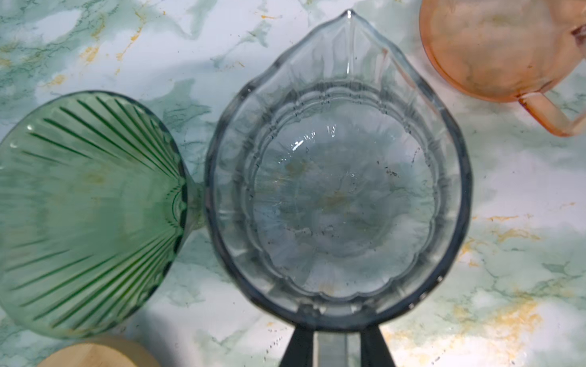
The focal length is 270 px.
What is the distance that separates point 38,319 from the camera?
133 mm

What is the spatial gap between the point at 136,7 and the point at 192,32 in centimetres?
5.5

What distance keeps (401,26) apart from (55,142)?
21.0 centimetres

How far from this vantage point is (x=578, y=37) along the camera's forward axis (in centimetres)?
9.4

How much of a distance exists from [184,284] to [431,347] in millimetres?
167

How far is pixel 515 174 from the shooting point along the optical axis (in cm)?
15.5

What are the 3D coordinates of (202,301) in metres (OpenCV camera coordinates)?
(-0.059, 0.074, 0.199)

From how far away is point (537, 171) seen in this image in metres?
0.15

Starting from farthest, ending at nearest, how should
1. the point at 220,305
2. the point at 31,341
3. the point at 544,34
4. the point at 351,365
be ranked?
1. the point at 31,341
2. the point at 220,305
3. the point at 544,34
4. the point at 351,365

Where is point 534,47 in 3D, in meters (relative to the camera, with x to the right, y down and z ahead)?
(0.117, -0.061, 0.110)

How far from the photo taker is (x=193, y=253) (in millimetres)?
204

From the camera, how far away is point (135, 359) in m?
0.18

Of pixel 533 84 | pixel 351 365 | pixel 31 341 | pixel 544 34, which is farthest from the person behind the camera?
pixel 31 341

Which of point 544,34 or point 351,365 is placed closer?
point 351,365

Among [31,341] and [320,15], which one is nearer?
[320,15]

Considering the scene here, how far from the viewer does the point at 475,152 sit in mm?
163

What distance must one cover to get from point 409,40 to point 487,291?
0.542 feet

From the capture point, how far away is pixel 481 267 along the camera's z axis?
0.16 meters

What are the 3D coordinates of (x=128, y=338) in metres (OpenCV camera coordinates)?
(-0.109, 0.097, 0.209)

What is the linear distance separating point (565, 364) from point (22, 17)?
46.3 centimetres

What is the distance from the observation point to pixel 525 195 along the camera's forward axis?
0.502 ft

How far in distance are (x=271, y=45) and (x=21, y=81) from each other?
8.14 inches

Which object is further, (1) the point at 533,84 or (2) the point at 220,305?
(2) the point at 220,305
